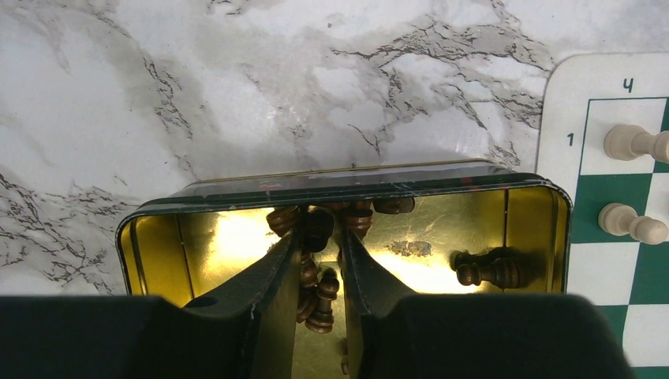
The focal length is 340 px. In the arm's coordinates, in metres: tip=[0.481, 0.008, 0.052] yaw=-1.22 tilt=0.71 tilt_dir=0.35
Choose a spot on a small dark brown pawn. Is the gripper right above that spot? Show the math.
Small dark brown pawn: at (500, 272)
Where the gripper would land: (322, 228)
Gap right in the picture ~ 0.088 m
Gap up in the picture ~ -0.024 m
Picture right, in the arm's axes = (cos(yaw), sin(yaw)) = (cos(-1.22), sin(-1.22)) = (0.344, -0.939)
Picture up, in the arm's axes = (-sin(yaw), cos(yaw)) = (0.939, 0.344)
Move = gap right * picture right + gap up * picture up = 0.088 * (0.344, -0.939) + (-0.024) * (0.939, 0.344) = (0.008, -0.091) m
Goal = tip + move = (0.481, 0.008) + (0.008, -0.091) = (0.489, -0.083) m
Length of the move = sqrt(0.008**2 + (-0.091)**2) = 0.091 m
Lined up (within 0.02 m)? 0.091 >= 0.02, so no
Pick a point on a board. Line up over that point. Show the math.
Board: at (607, 90)
Where the gripper would land: (322, 228)
Gap right in the picture ~ 0.138 m
Gap up in the picture ~ 0.065 m
Picture right, in the arm's axes = (cos(yaw), sin(yaw)) = (cos(-1.22), sin(-1.22)) = (0.344, -0.939)
Picture up, in the arm's axes = (-sin(yaw), cos(yaw)) = (0.939, 0.344)
Move = gap right * picture right + gap up * picture up = 0.138 * (0.344, -0.939) + 0.065 * (0.939, 0.344) = (0.109, -0.107) m
Goal = tip + move = (0.481, 0.008) + (0.109, -0.107) = (0.590, -0.099) m
Length of the move = sqrt(0.109**2 + (-0.107)**2) = 0.153 m
Lined up to begin with (within 0.02 m)? 0.153 >= 0.02, so no
